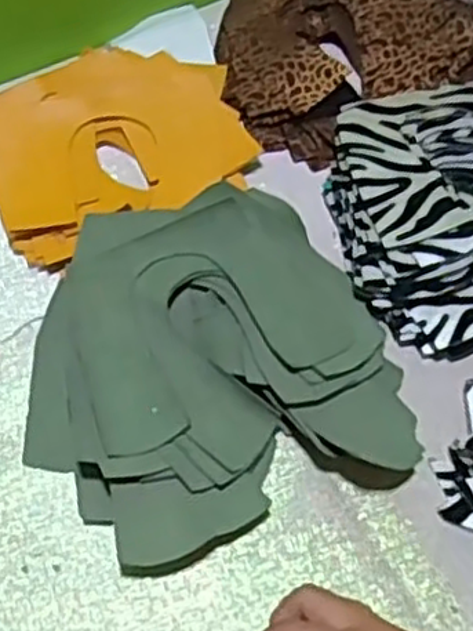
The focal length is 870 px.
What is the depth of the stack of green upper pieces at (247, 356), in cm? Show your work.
Edges: (23, 456), (378, 322)
Actual size ≈ 23.1 cm
Size in the image = √((378 - 23)² + (456 - 322)²) = 379 px
Depth = focal length × actual size / size in the image = 870 × 23.1 / 379 = 53.0 cm
